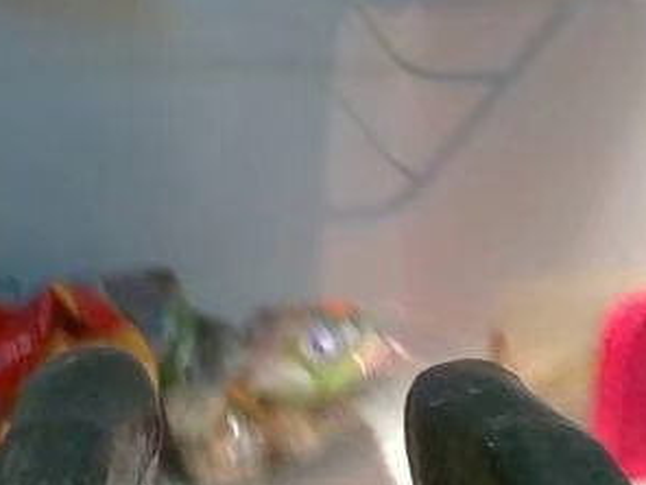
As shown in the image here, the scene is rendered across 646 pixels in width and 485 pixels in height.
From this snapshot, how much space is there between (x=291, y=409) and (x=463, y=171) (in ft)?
0.727

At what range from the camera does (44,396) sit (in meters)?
0.084

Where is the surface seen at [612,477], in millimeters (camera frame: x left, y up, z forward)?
(-22, -18, 72)

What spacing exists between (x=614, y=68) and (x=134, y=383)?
35.9 centimetres

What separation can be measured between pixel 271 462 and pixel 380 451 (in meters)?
0.056

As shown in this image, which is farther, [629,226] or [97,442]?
[629,226]

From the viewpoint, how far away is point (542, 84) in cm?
42.8

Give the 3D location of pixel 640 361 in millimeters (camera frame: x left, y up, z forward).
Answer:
(-106, -40, 312)

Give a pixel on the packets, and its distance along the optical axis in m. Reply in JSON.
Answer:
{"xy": [221, 442], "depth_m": 0.273}

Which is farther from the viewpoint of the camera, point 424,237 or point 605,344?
point 424,237

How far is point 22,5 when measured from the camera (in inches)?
13.05

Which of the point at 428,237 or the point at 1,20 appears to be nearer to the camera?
the point at 1,20

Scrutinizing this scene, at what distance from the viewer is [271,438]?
27.5 centimetres

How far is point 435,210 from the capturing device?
0.475 metres

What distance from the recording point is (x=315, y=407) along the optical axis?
274mm

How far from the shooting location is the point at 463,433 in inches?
3.32

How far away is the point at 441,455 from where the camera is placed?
0.090 metres

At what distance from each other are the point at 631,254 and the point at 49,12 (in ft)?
0.873
